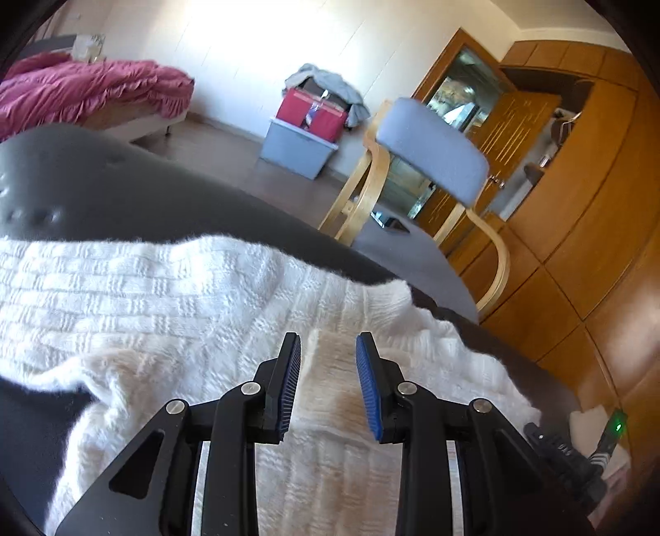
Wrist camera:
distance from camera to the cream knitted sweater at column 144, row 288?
Maybe 14.1 cm.
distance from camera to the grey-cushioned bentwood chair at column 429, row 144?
Maybe 72.4 cm.
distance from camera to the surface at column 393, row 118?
Maybe 69.4 cm.
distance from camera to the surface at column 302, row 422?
Maybe 13.5 cm.
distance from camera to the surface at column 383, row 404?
Maybe 7.2 cm.
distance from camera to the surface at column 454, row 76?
Maybe 172.7 cm.
